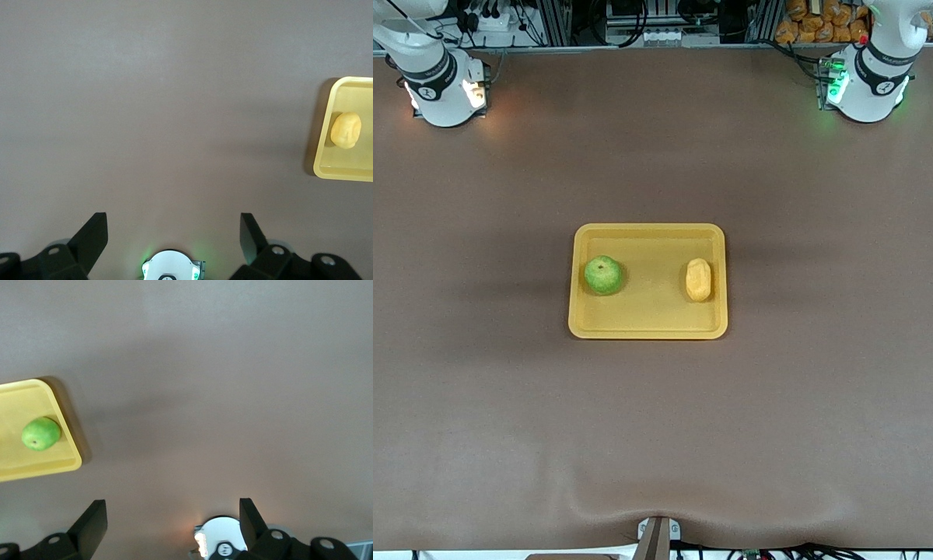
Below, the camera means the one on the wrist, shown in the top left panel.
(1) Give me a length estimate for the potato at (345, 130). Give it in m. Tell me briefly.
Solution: The span of the potato at (345, 130) along its longest direction is 0.089 metres.
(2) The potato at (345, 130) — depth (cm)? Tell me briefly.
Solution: Measured from the camera, the potato at (345, 130) is 54.1 centimetres away.
